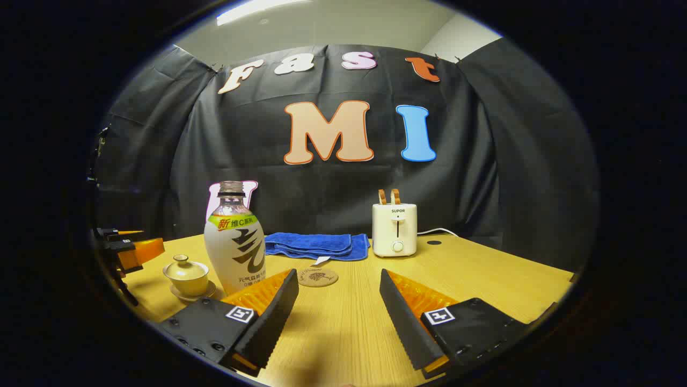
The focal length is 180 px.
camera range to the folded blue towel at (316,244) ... 575 millimeters.
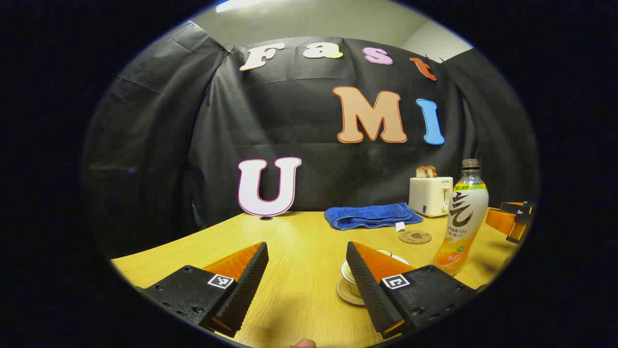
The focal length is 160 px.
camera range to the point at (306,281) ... 187 millimeters.
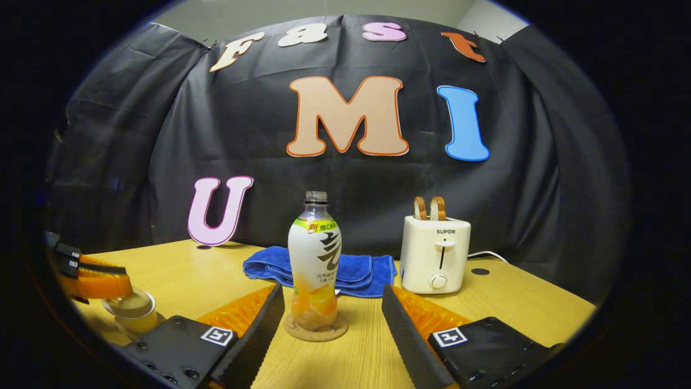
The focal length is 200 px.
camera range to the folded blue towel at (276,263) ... 389 millimeters.
